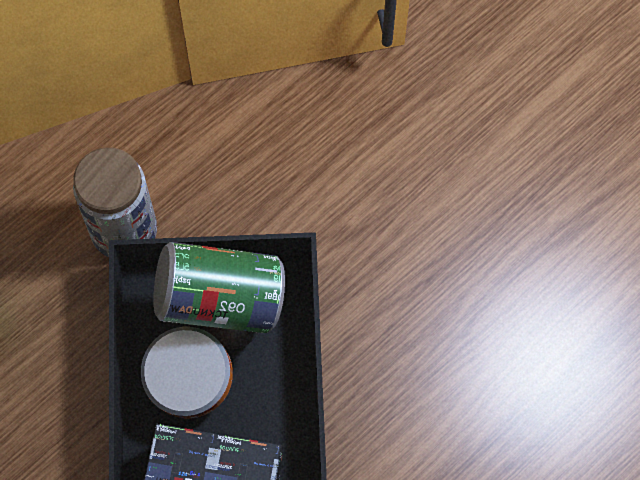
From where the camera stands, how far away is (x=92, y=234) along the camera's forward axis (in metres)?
1.594

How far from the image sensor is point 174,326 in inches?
63.71

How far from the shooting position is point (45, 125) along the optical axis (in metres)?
1.683

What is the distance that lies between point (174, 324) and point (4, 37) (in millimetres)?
332

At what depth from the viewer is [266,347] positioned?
1.611m

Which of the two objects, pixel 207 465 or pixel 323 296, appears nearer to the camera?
pixel 207 465

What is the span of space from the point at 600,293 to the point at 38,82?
596 millimetres

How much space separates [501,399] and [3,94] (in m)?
0.571

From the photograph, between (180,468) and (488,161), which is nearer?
(180,468)

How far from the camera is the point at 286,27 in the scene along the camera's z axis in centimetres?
162.5

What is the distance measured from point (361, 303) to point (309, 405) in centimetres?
11.7

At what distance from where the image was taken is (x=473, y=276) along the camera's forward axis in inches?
64.54

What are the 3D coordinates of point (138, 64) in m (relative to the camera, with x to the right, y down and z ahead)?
(-0.182, -0.176, 1.635)

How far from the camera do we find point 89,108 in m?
1.684

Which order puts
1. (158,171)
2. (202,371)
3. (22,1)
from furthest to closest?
(158,171), (202,371), (22,1)

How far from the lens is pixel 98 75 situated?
162.4cm

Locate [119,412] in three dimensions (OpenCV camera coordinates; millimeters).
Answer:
(-192, 165, 1561)
